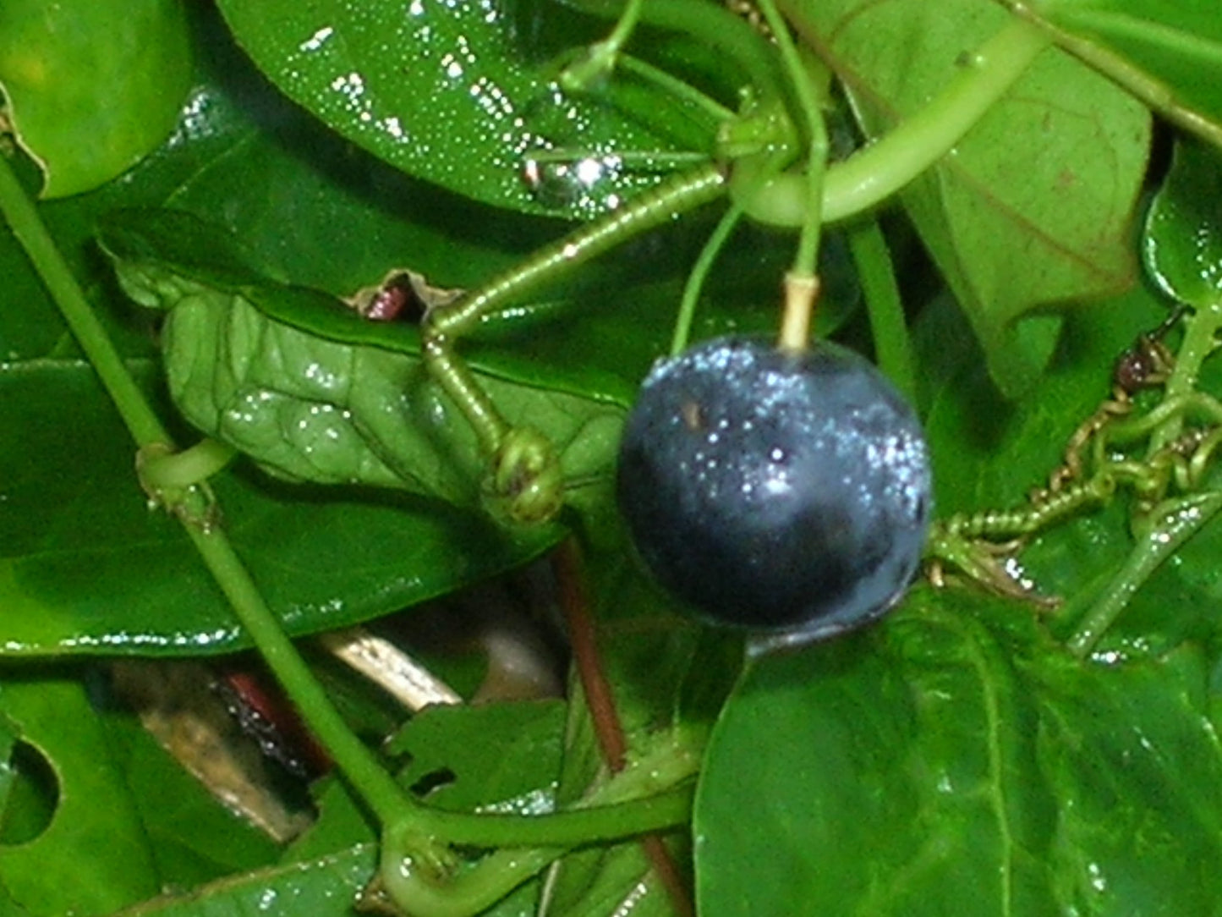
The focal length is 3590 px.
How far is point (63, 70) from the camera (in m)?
0.179
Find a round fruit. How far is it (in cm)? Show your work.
Pixel: (776, 485)
Edges: (637, 406), (916, 565)
Apparent span = √((916 - 637)² + (565 - 406)²) = 321 px
Actual span ≈ 1.2 cm
Distance = focal length · actual span / apparent span = 3590 · 1.2 / 321 = 13.4 cm
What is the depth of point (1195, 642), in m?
0.179
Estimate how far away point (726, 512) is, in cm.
13.1
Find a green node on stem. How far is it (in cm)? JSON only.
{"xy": [527, 477], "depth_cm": 13.4}
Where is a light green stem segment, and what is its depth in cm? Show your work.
Pixel: (905, 139)
Edges: (770, 224), (1049, 41)
Apparent span = √((1049 - 770)² + (224 - 41)²) = 334 px
Actual span ≈ 1.3 cm
Distance = focal length · actual span / apparent span = 3590 · 1.3 / 334 = 14.0 cm
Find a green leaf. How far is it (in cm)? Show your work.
Pixel: (326, 376)
Edges: (103, 241), (605, 480)
Apparent span = √((605 - 103)² + (480 - 241)²) = 556 px
Actual span ≈ 2.6 cm
Distance = focal length · actual span / apparent span = 3590 · 2.6 / 556 = 16.8 cm
